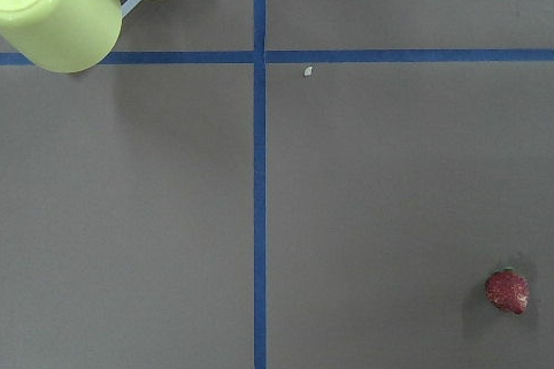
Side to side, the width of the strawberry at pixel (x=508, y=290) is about 3.2 cm.
